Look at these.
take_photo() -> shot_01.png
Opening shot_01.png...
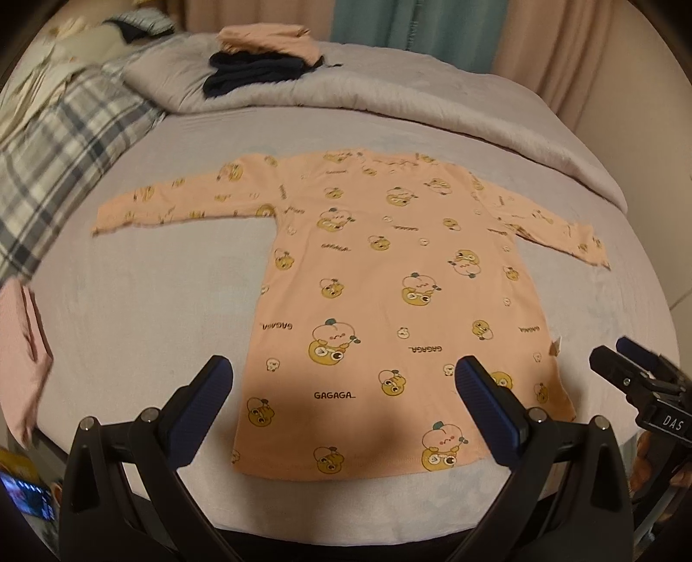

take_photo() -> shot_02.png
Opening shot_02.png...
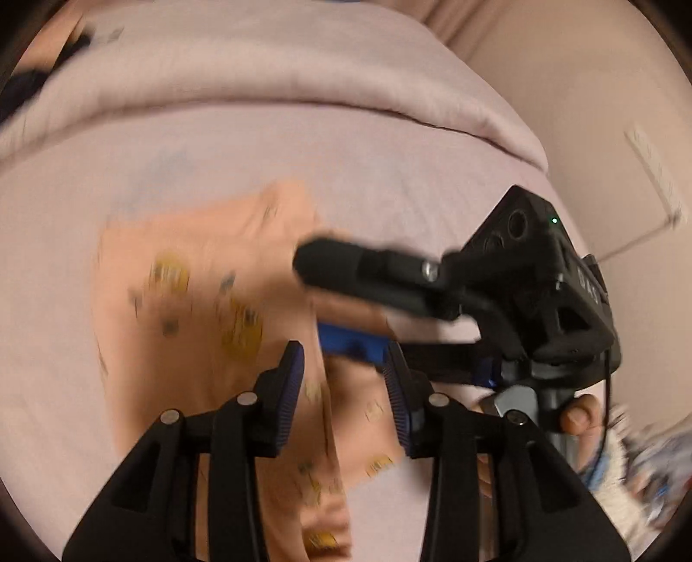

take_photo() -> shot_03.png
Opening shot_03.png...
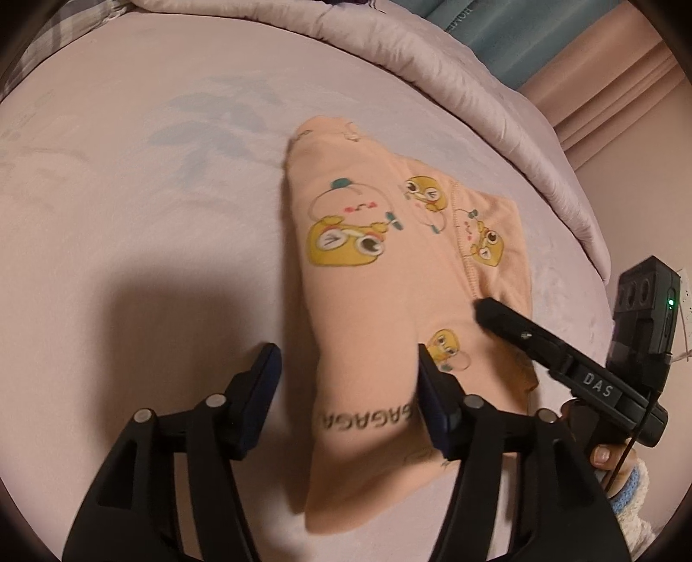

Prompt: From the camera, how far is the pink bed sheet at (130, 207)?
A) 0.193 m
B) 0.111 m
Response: B)

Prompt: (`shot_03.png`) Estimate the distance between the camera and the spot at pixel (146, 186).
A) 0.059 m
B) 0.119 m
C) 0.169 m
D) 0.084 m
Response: B)

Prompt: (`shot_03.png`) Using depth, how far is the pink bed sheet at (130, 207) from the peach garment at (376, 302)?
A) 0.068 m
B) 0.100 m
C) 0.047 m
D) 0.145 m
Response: D)

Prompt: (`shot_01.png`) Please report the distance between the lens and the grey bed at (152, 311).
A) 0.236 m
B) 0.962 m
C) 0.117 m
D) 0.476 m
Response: A)

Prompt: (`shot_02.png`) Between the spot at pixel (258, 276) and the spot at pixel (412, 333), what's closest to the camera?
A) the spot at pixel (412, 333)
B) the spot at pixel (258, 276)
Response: B)

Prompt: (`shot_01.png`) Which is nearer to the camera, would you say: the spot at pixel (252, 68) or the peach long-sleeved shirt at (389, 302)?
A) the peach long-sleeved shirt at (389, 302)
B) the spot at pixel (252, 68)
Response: A)

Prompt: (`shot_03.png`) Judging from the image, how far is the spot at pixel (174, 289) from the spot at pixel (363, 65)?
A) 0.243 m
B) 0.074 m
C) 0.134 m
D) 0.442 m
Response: D)

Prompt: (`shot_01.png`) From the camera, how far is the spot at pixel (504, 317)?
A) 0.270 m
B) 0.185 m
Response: A)

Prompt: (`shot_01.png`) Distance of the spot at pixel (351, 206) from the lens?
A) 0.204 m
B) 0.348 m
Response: B)

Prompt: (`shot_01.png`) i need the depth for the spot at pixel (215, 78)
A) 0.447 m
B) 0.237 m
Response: A)

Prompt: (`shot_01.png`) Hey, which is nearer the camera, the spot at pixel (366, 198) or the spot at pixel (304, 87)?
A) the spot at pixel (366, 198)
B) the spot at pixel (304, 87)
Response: A)

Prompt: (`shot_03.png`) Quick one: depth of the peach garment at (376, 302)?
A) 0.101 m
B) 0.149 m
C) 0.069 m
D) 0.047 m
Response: A)

